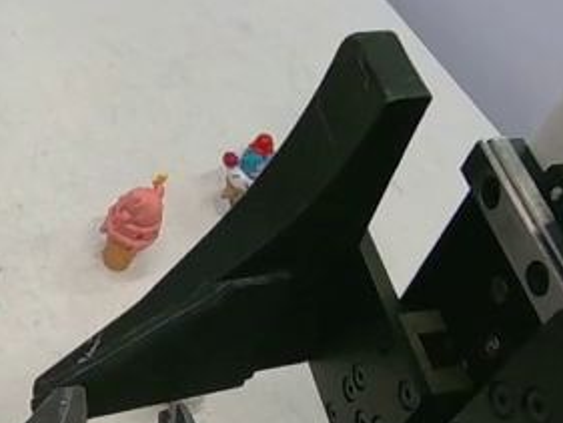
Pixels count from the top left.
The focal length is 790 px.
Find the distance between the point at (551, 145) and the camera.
15.8 centimetres.
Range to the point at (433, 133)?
86.8 centimetres.
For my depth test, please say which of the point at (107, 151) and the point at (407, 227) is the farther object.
The point at (407, 227).
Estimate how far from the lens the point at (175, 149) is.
66.4 centimetres.
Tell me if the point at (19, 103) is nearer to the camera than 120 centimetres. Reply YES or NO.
YES.
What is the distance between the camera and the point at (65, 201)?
57.4 centimetres.
